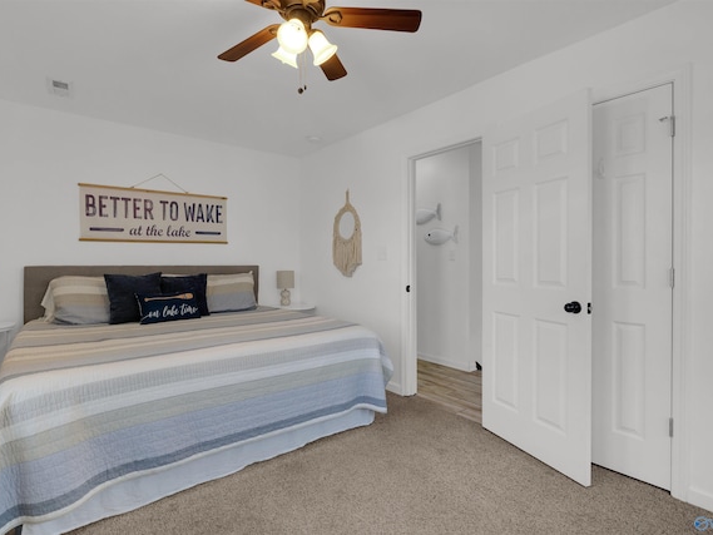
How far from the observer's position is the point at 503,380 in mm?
2492

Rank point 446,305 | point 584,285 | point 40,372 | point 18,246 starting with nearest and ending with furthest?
point 40,372 → point 584,285 → point 18,246 → point 446,305

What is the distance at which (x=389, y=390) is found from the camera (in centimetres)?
348

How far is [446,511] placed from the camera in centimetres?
178

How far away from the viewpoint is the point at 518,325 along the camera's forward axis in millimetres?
2376

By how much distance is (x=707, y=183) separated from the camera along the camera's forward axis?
1811 millimetres

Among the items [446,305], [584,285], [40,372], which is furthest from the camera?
[446,305]

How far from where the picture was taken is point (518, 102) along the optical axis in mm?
2505

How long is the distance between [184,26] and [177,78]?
2.06ft

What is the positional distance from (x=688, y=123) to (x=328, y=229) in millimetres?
2973

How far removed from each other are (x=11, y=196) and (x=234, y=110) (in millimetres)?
1862

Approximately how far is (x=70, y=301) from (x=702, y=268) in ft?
12.7

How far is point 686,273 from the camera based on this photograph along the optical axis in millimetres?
1860

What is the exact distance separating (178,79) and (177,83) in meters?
0.06

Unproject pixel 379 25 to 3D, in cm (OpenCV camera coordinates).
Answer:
(10, -105, 166)

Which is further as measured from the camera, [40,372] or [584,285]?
[584,285]

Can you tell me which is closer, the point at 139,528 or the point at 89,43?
the point at 139,528

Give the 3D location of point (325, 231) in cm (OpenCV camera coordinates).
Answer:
(-35, -40, 421)

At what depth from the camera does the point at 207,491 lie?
6.30ft

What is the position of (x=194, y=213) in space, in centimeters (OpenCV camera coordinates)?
(-164, -55, 382)

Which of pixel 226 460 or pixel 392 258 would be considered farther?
pixel 392 258

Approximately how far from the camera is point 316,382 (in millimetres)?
2355

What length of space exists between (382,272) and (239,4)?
7.46 ft
